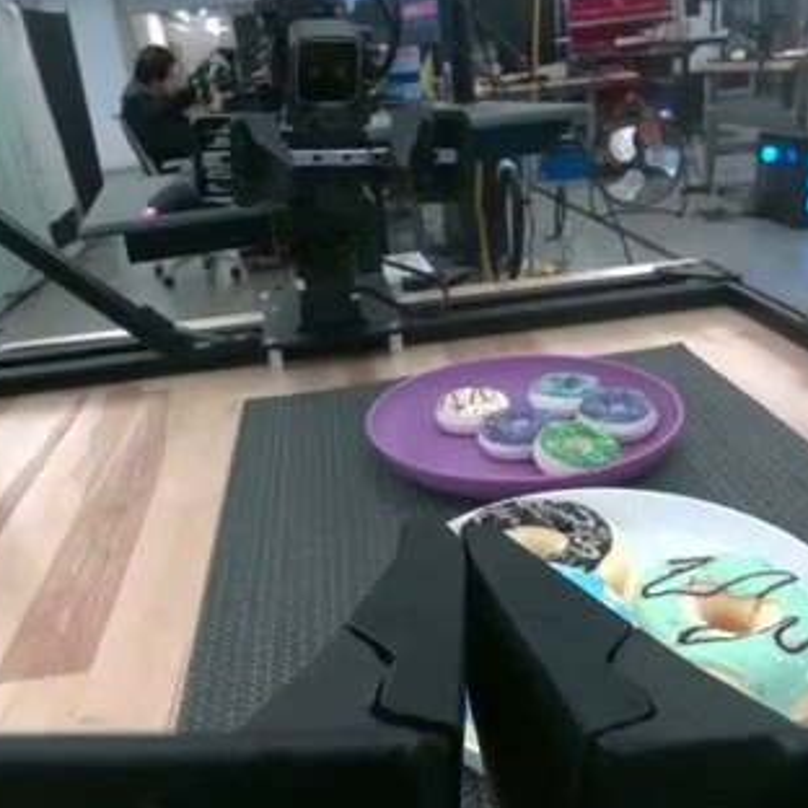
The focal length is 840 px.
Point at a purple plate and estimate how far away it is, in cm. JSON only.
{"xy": [394, 415], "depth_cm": 57.8}
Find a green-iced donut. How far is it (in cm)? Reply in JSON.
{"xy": [729, 609], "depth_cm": 32.4}
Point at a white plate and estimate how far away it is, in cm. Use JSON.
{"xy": [666, 524], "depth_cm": 41.5}
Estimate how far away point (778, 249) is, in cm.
344.3
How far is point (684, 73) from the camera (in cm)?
383.2
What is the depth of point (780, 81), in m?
3.840
